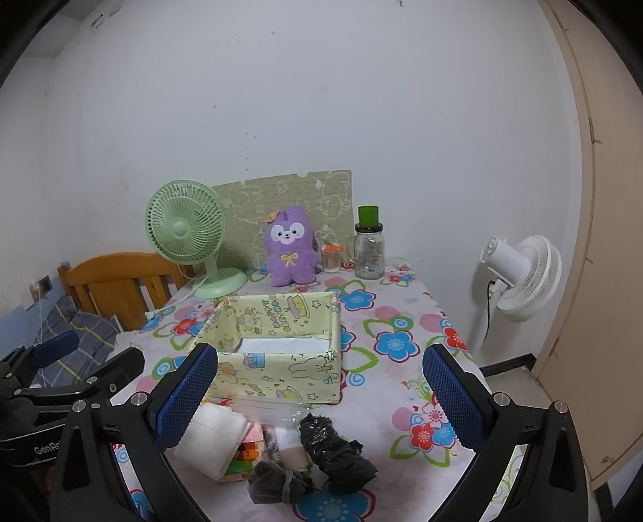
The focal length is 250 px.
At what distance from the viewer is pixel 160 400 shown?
0.062 metres

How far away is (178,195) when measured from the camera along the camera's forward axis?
1.585ft

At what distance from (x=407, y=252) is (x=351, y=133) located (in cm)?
40.2

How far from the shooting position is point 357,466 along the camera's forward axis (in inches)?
7.45

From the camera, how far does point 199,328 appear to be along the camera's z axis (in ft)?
1.638

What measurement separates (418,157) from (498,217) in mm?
369

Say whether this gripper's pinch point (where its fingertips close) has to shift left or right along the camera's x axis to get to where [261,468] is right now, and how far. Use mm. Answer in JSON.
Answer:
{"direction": "left", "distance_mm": 57}

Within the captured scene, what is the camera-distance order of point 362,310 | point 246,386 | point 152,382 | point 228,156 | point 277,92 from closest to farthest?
1. point 246,386
2. point 152,382
3. point 362,310
4. point 277,92
5. point 228,156

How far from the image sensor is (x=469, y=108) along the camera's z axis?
544 millimetres

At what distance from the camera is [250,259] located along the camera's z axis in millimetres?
779

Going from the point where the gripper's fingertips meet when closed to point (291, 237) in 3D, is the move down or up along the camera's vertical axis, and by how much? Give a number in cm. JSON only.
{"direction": "up", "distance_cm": 13.4}

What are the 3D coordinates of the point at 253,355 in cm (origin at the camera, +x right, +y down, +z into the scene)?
(-7.7, 9.4, 27.1)

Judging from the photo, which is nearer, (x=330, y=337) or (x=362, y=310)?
(x=330, y=337)

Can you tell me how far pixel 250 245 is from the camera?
2.495 ft

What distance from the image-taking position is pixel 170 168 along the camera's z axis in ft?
2.122

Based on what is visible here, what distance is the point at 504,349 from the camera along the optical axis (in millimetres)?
959

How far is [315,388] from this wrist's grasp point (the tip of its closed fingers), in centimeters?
19.2

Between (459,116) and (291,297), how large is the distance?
2.408ft

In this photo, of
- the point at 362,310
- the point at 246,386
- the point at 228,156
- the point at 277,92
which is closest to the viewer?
the point at 246,386

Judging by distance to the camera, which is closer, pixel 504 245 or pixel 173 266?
pixel 504 245

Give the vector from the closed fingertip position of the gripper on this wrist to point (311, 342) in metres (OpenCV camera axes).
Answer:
(-0.015, 0.081, 0.289)

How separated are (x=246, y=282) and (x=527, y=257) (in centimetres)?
86.5

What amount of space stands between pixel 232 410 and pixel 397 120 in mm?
777

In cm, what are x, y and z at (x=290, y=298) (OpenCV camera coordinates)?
(-4.8, 3.9, 40.6)

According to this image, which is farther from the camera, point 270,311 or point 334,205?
point 334,205

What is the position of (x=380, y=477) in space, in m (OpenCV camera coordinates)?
(0.067, 0.223, 0.198)

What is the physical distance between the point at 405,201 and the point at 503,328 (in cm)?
78.6
